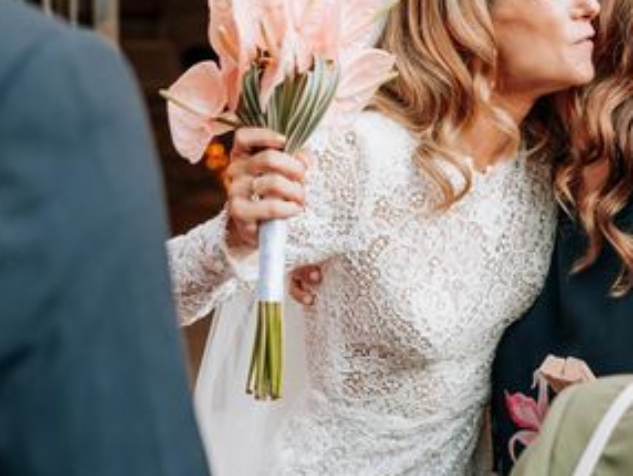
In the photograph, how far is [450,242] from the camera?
2.40 meters

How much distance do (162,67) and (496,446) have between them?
11.8 m

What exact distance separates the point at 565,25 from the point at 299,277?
1.97ft

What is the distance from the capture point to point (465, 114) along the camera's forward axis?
245 cm

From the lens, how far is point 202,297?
7.95ft

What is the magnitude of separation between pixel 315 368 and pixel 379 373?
13 cm

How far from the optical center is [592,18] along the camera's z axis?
246cm

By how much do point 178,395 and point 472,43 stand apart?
4.92 ft

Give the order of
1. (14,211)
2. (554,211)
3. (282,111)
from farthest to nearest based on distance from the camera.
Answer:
(554,211) > (282,111) > (14,211)

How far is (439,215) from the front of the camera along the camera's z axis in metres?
2.40

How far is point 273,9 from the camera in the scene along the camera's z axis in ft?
6.93

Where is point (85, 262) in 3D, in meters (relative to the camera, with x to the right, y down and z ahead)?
(-0.15, 0.02, 0.96)

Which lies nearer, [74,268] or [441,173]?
[74,268]

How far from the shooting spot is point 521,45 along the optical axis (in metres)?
2.42

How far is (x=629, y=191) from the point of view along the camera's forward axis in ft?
7.71

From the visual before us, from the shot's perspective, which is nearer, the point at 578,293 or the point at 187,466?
the point at 187,466

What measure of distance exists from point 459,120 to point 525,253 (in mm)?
240

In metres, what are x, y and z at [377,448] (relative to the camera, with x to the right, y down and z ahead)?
(0.10, 0.33, 2.44)

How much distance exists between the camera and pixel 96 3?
4209mm

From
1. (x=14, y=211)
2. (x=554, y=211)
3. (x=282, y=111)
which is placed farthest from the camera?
(x=554, y=211)

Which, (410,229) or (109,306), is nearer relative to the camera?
(109,306)

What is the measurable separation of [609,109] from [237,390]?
79cm

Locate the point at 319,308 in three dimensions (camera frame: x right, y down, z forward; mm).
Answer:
(5, 116, 2497)
